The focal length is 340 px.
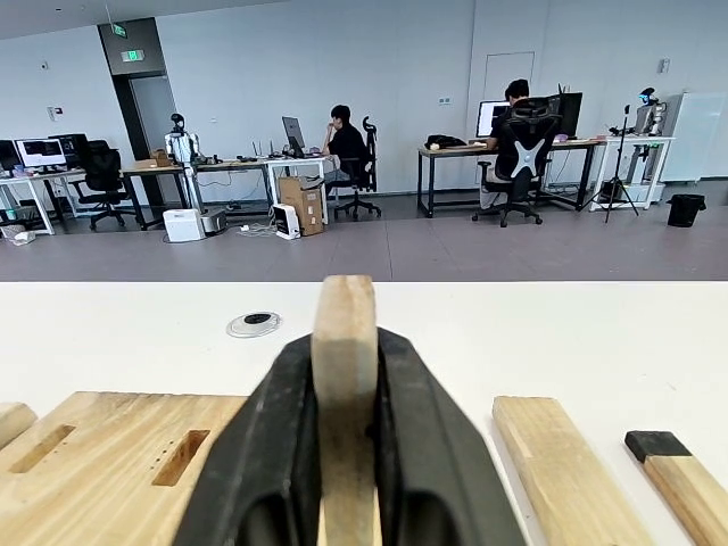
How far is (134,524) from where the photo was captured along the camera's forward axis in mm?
143

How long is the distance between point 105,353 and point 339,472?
357 mm

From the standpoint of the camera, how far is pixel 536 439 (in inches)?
7.25

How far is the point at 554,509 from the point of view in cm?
15.0

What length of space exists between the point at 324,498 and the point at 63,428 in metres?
0.199

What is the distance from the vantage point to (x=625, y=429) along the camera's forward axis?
0.722 ft

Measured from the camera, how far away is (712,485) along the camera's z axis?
0.545ft

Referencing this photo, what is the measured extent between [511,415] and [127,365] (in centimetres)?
32.2

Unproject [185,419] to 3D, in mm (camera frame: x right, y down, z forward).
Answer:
(-95, 64, 192)

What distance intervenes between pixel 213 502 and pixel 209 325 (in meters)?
0.343

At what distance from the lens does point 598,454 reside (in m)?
0.206

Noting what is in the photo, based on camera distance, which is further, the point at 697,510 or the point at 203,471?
the point at 697,510

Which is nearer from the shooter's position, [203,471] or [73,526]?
[203,471]

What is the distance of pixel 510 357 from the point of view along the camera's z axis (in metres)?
0.292

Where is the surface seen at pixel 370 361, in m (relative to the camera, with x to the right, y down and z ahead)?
(0.002, 0.011, 0.068)

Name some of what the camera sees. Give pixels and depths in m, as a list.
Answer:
- thin strip [344, 308]: 0.075 m

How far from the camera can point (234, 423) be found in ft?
0.202
